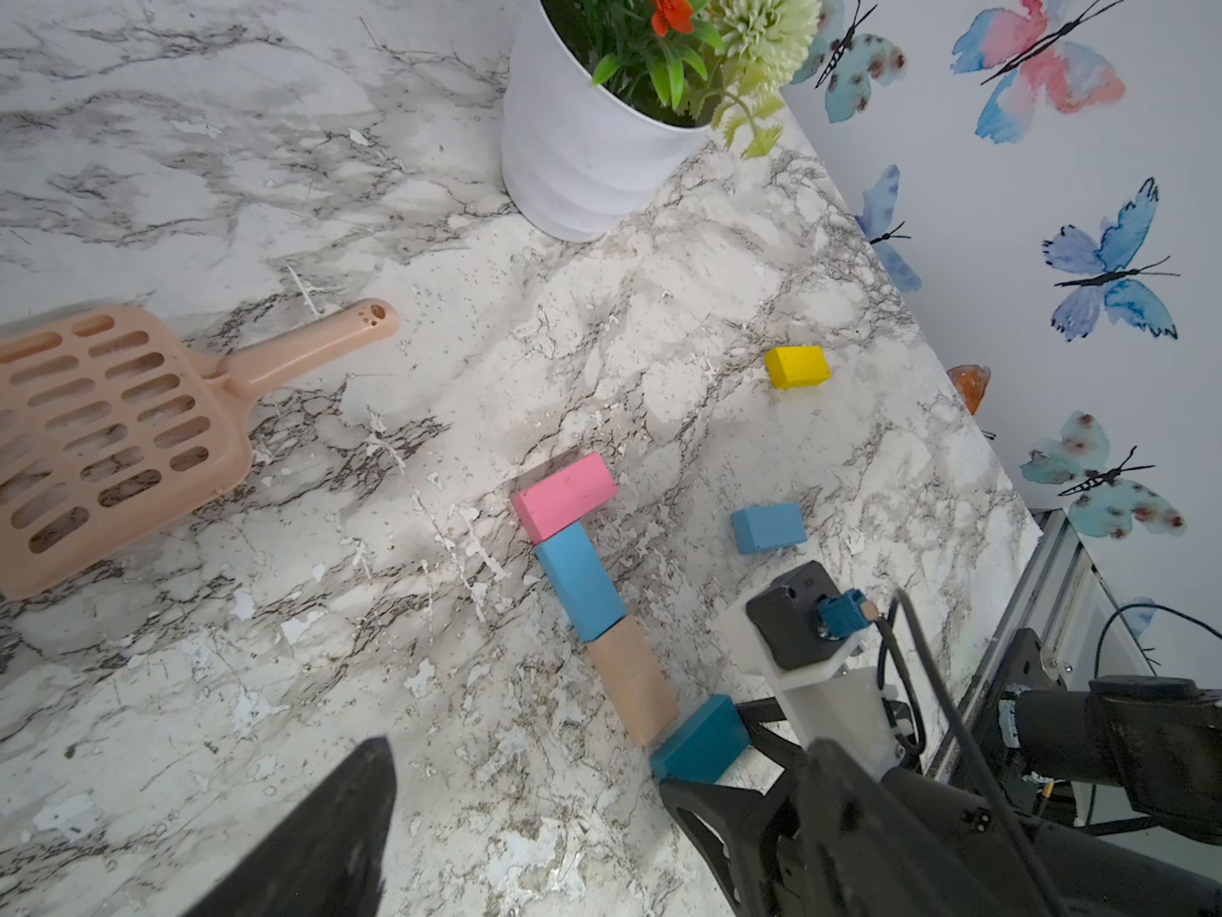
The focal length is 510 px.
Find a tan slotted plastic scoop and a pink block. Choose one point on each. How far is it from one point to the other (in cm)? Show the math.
Tan slotted plastic scoop: at (67, 445), depth ≈ 19.9 cm
Pink block: at (561, 491), depth ≈ 30.2 cm
Difference in the image plane ≈ 18.7 cm
Depth difference = 30.2 - 19.9 = 10.3 cm
Distance = √(difference in the image plane² + depth difference²) = √(18.7² + 10.3²) = 21.3 cm
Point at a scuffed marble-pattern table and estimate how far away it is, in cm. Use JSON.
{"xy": [91, 158], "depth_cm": 25.3}
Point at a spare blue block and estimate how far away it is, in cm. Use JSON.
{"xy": [769, 526], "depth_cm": 37.1}
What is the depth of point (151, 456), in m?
0.210
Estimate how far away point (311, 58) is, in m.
0.328
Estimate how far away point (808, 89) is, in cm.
66.0
